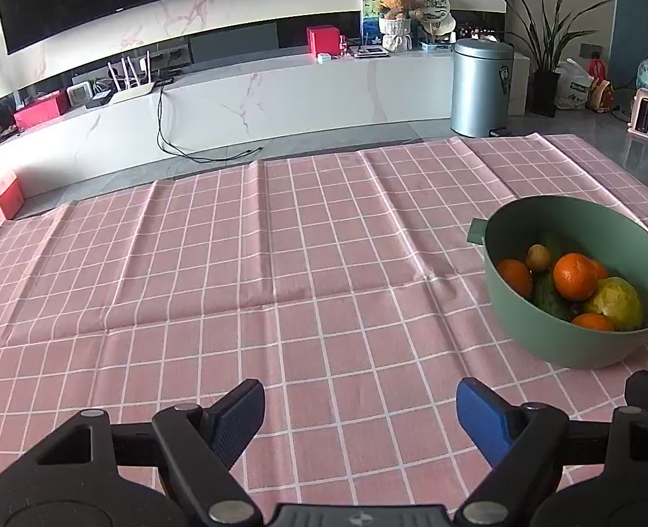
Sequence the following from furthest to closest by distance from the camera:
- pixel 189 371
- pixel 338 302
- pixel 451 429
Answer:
pixel 338 302 > pixel 189 371 > pixel 451 429

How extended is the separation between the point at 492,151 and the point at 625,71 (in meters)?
2.308

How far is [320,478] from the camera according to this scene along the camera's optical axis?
28.6 cm

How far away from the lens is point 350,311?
417mm

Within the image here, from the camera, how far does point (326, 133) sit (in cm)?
180.4

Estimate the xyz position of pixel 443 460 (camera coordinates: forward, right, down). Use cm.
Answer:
(28.7, 8.7, 14.5)

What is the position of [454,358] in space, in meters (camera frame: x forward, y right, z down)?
(0.358, 0.113, 0.082)

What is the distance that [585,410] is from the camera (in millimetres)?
297

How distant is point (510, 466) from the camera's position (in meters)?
0.069

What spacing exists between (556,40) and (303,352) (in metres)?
2.152

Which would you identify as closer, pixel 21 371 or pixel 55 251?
pixel 21 371

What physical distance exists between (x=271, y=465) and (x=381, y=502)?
8.6 centimetres

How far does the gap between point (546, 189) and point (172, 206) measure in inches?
21.75

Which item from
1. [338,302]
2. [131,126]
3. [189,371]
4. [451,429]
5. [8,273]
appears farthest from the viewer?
[131,126]

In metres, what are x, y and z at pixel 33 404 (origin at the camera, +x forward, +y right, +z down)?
(0.351, -0.300, 0.138)

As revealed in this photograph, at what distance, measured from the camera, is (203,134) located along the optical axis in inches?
68.27

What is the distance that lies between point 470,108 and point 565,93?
2.508 feet

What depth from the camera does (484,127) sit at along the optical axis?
163.8 cm

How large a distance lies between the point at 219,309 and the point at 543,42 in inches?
82.53

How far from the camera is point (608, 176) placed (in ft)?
1.953

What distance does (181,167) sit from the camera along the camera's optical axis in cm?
168.6

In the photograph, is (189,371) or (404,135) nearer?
(189,371)

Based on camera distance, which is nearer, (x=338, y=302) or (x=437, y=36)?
(x=338, y=302)
